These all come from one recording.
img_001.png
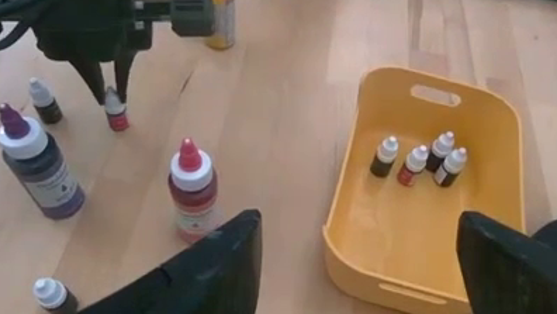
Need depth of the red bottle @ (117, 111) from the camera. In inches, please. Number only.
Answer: 16.8
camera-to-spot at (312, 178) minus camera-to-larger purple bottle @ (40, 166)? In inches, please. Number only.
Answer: 3.7
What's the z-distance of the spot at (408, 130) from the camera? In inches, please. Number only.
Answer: 18.0
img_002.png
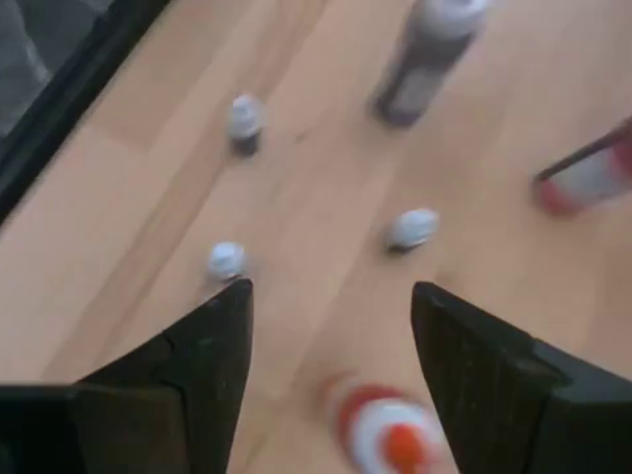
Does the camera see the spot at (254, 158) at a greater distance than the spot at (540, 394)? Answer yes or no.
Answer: Yes.
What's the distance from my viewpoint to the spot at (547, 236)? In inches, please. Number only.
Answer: 10.5
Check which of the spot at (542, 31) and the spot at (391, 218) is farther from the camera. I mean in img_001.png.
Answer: spot at (542, 31)
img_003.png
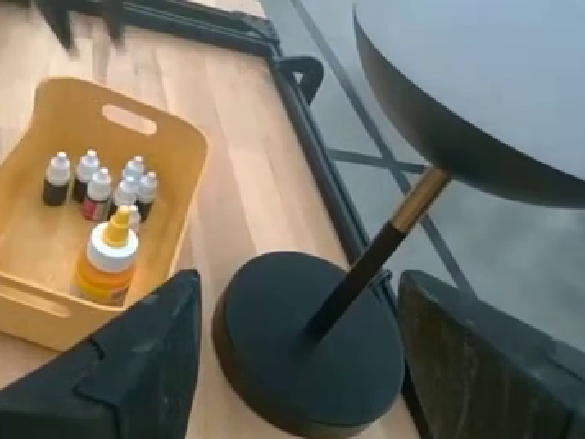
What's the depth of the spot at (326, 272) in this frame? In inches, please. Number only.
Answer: 18.1
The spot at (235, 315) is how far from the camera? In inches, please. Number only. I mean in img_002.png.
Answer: 3.2
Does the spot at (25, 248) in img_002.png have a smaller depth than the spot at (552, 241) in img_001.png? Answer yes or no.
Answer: Yes.
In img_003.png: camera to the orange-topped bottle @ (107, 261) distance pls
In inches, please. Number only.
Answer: 11.3
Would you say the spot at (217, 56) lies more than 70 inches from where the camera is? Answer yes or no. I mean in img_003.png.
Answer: No.
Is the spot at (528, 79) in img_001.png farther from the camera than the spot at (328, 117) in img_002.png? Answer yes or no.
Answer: Yes.
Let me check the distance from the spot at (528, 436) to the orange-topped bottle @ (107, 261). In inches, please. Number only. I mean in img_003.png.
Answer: 10.2
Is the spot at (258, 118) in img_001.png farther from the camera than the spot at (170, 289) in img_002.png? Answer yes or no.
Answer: Yes.
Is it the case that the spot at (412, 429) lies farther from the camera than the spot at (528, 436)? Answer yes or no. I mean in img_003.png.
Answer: Yes.
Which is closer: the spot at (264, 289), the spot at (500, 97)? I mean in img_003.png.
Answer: spot at (500, 97)
